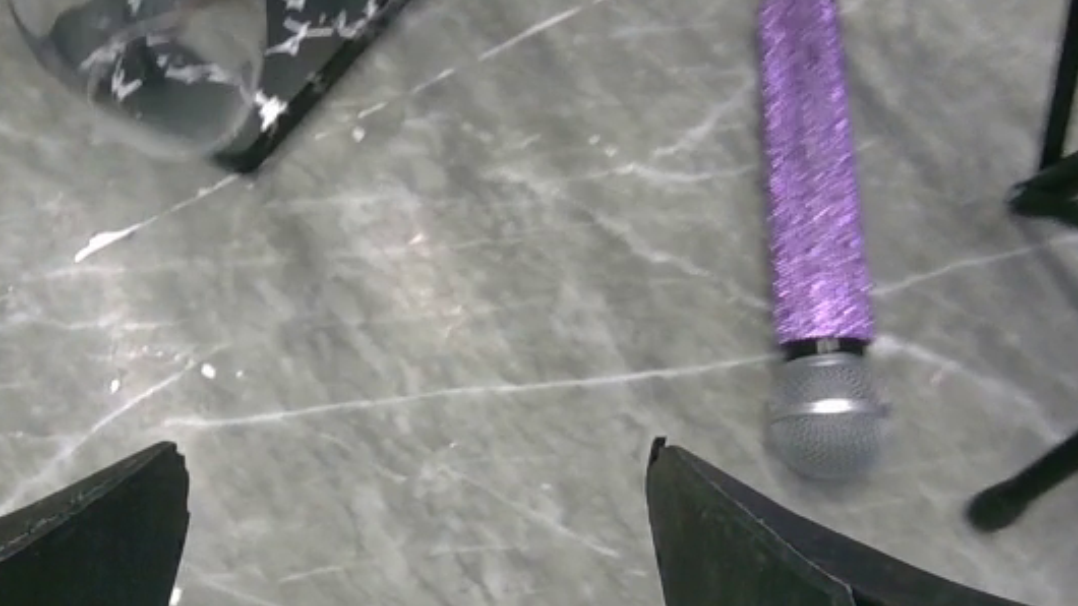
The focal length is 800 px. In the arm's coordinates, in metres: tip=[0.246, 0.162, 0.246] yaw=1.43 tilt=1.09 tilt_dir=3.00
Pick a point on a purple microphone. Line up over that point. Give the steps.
Purple microphone: at (824, 430)
Spot straight below the gripper: (432, 508)
Error right in the picture ~ 0.170 m
Error up in the picture ~ 0.033 m
Picture right, in the arm's axes = (cos(yaw), sin(yaw)) = (cos(1.43), sin(1.43)) = (0.140, 0.990)
Picture up, in the arm's axes = (-sin(yaw), cos(yaw)) = (-0.990, 0.140)
Move = error right * picture right + error up * picture up = 0.170 * (0.140, 0.990) + 0.033 * (-0.990, 0.140) = (-0.009, 0.173) m
Goal = tip + move = (0.246, 0.162) + (-0.009, 0.173) = (0.237, 0.335) m
Length of the move = sqrt((-0.009)**2 + 0.173**2) = 0.173 m
Lined up before moving (within 0.02 m)? 0.173 >= 0.02, so no
